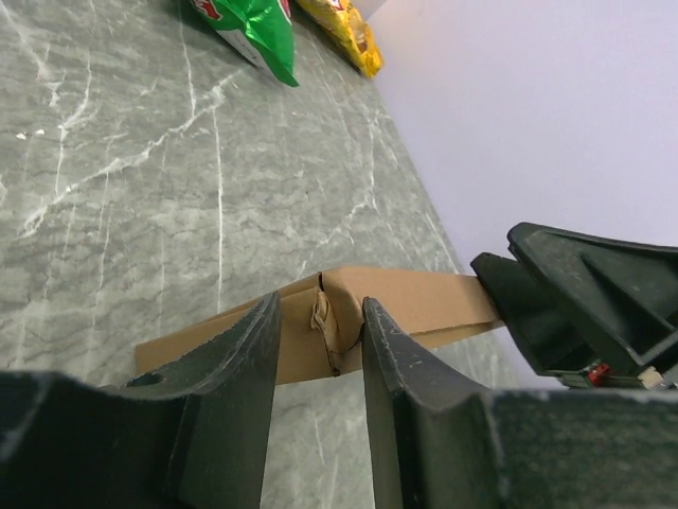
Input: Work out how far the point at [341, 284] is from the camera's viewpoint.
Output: 15.1 centimeters
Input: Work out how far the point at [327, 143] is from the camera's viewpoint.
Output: 47.8 centimeters
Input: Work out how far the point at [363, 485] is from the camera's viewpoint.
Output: 29.9 centimeters
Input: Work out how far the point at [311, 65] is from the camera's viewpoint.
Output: 53.6 centimeters
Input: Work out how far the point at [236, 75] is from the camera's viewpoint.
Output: 39.9 centimeters
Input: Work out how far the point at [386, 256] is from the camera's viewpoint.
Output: 46.5 centimeters
